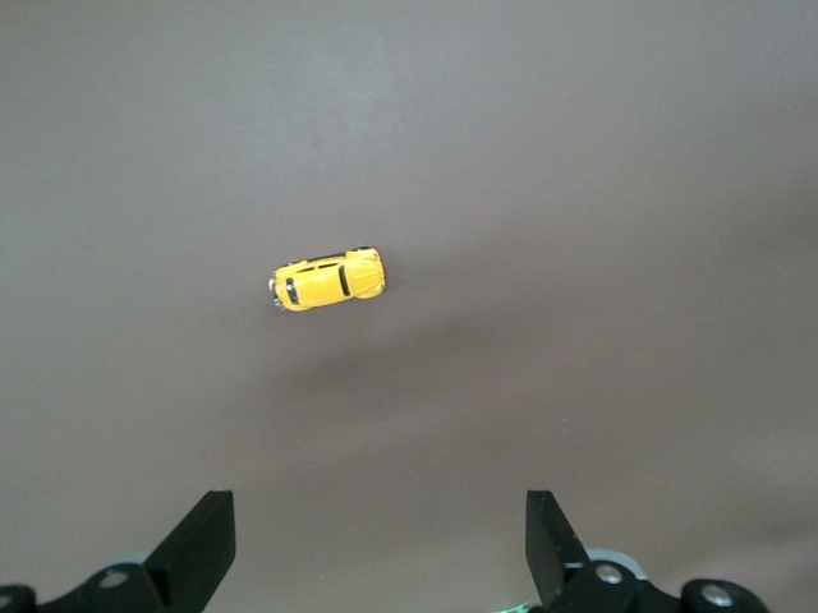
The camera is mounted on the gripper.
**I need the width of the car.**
0.04 m.

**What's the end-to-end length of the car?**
0.11 m.

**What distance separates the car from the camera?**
0.46 m.

